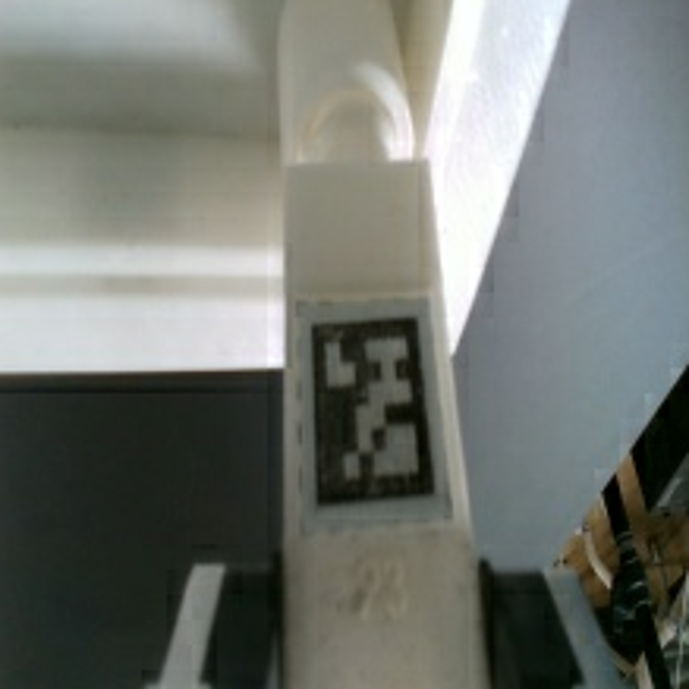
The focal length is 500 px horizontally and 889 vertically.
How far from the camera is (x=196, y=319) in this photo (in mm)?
146

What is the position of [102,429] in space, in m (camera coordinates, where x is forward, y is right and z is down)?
(0.217, -0.105, 0.021)

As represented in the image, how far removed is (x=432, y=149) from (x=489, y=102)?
0.015m

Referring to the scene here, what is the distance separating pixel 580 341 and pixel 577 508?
0.114 metres

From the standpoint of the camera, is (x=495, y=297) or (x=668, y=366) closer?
(x=495, y=297)

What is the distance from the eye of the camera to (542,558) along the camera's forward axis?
0.350 m

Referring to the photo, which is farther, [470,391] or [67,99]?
[470,391]

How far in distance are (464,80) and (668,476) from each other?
104.8cm

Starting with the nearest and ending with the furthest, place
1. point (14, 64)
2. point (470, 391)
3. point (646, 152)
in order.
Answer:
point (14, 64)
point (646, 152)
point (470, 391)

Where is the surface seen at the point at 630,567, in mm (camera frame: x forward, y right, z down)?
(632, 364, 160)

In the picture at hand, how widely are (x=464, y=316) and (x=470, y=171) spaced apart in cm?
3.7

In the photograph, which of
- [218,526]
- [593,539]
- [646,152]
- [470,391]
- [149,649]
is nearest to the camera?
[646,152]

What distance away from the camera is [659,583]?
7.330 ft

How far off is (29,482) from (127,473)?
4.3cm

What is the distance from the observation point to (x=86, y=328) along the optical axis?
0.467 feet

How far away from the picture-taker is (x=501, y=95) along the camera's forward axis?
120 mm

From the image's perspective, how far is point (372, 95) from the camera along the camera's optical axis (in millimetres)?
95

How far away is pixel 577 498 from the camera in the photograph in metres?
0.309

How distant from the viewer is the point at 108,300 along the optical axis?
0.140 meters

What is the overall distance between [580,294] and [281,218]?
0.445 ft

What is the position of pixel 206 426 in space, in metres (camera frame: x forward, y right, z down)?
(0.225, -0.063, 0.021)

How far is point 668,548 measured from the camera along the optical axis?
2.192 meters

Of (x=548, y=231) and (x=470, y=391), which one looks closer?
(x=548, y=231)
